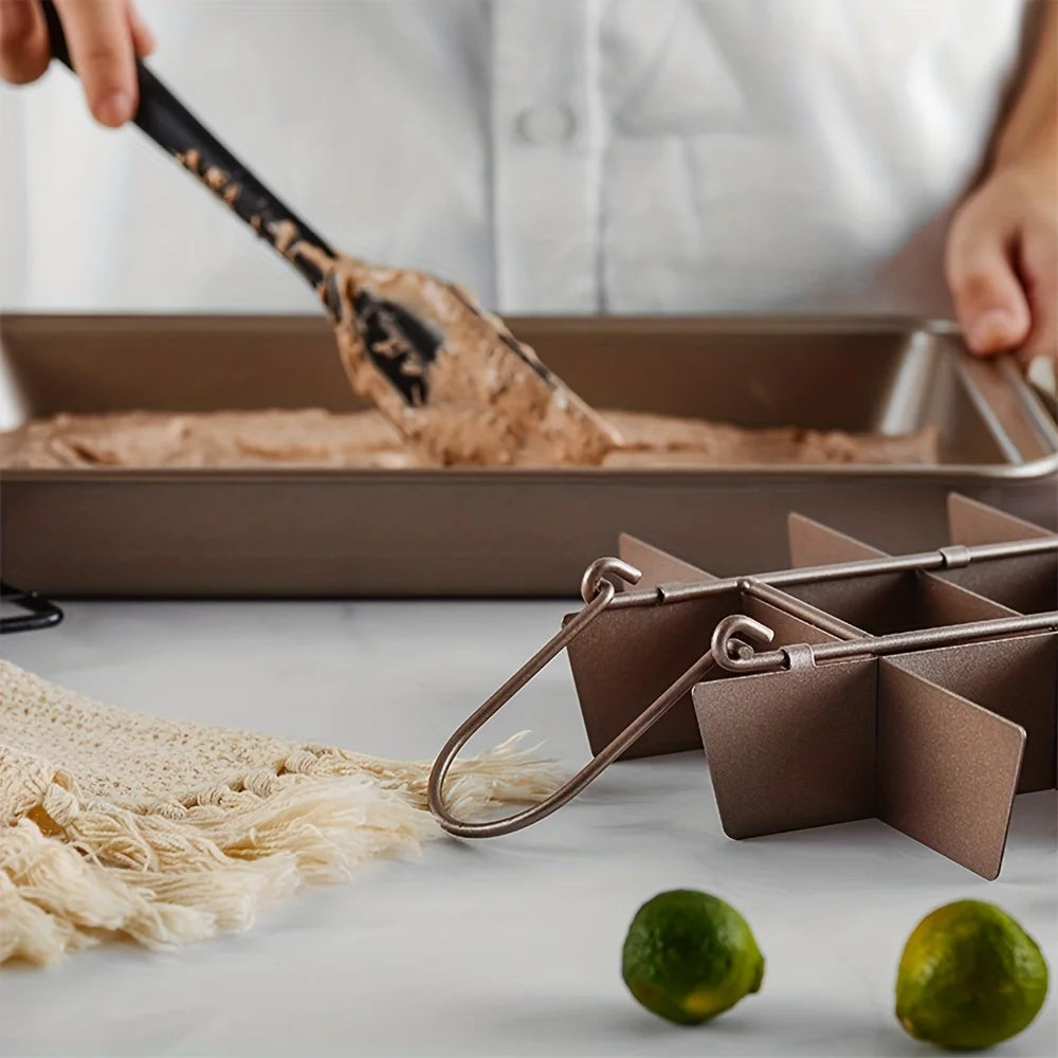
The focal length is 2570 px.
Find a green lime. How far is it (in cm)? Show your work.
Location: (969, 978)
Edge pixels: (897, 1018), (1034, 941)
Size in pixels = sqrt((1034 - 897)**2 + (1018 - 941)**2) = 157 px
Physical size ~ 4.2 cm
Depth = focal length * physical size / size in pixels = 2570 * 4.2 / 157 = 68.8 cm
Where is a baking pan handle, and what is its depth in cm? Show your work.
Location: (526, 673)
Edge pixels: (447, 828), (754, 622)
Size in pixels = sqrt((754 - 447)**2 + (828 - 622)**2) = 370 px
Physical size ~ 11.4 cm
Depth = focal length * physical size / size in pixels = 2570 * 11.4 / 370 = 79.2 cm
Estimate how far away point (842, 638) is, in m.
0.794
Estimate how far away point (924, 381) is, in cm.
116.9
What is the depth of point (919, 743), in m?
0.776
